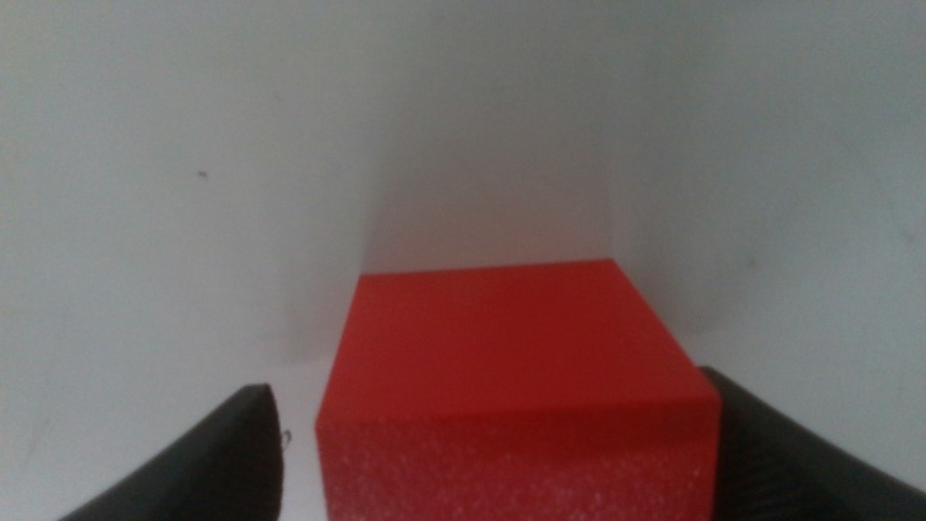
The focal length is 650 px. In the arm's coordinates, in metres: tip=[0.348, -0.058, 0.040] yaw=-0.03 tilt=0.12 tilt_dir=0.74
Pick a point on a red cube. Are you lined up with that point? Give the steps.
Red cube: pixel (515, 384)
Going straight down, the gripper lands at: (484, 431)
Offset right in the picture ~ 0.002 m
Offset up in the picture ~ 0.019 m
Picture right, in the arm's axes = (cos(yaw), sin(yaw)) = (cos(-0.03), sin(-0.03)) = (1.000, -0.030)
Picture up, in the arm's axes = (-sin(yaw), cos(yaw)) = (0.030, 1.000)
Move = offset right * picture right + offset up * picture up = 0.002 * (1.000, -0.030) + 0.019 * (0.030, 1.000) = (0.003, 0.019) m
Goal = tip + move = (0.348, -0.058) + (0.003, 0.019) = (0.351, -0.039) m
Distance to move = sqrt(0.003**2 + 0.019**2) = 0.019 m
Lined up (within 0.02 m)? 0.019 < 0.02, so yes
